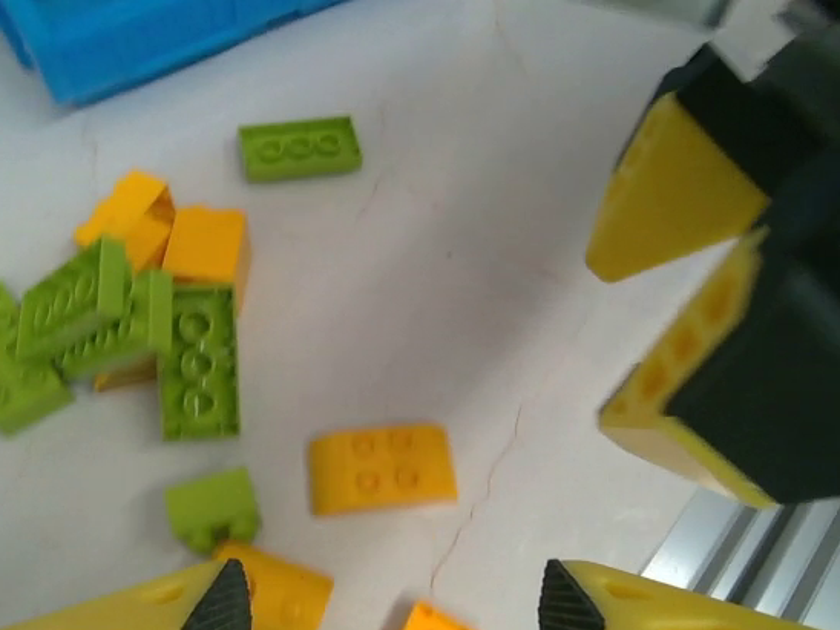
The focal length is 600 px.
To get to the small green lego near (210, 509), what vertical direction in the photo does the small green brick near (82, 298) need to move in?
Down.
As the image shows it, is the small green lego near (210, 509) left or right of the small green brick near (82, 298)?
Right.
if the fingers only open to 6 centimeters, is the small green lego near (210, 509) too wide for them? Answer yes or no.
No.
